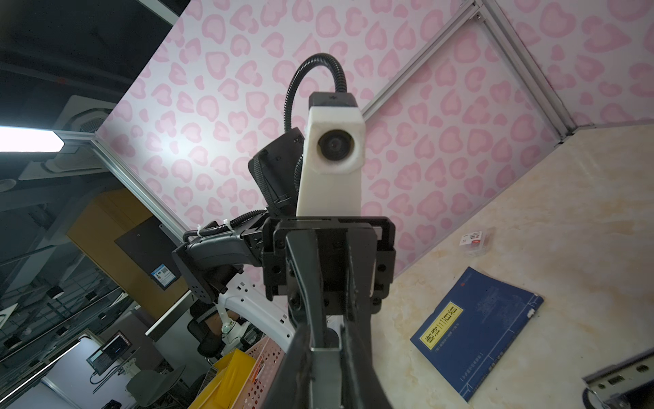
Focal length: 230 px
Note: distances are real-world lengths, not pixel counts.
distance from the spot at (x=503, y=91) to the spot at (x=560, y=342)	59 cm
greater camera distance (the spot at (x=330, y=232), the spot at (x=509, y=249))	The spot at (x=509, y=249)
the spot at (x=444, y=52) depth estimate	62 cm
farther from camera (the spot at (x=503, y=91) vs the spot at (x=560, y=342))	The spot at (x=503, y=91)
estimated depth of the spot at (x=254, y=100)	68 cm
